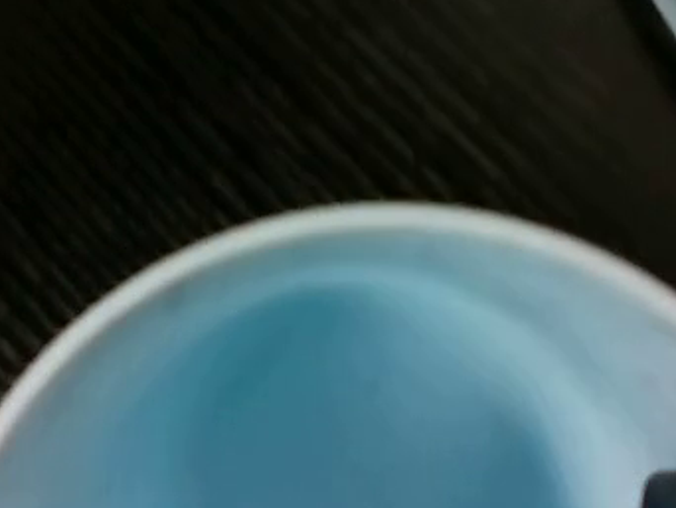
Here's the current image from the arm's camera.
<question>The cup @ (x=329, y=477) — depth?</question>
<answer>19.1 centimetres</answer>
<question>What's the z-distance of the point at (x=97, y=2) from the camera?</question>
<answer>23.3 centimetres</answer>
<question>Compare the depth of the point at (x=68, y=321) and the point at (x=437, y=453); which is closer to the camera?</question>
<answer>The point at (x=437, y=453)</answer>
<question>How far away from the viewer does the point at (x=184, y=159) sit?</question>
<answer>22.5 centimetres</answer>
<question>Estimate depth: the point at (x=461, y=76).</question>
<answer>22.0 centimetres</answer>
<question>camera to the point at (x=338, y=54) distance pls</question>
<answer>22.4 centimetres</answer>
